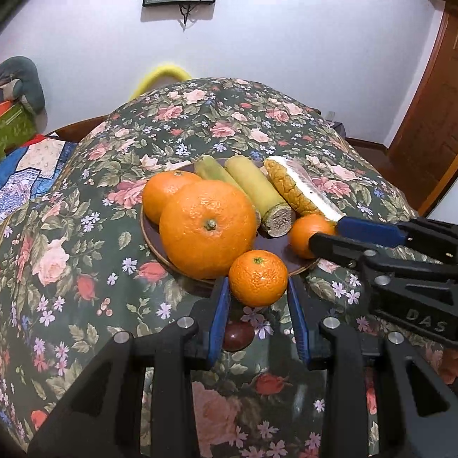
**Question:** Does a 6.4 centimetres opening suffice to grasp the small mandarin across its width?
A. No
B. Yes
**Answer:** B.

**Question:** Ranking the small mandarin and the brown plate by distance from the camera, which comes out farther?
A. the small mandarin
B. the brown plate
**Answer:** B.

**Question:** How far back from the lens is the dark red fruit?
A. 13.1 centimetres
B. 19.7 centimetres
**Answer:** A.

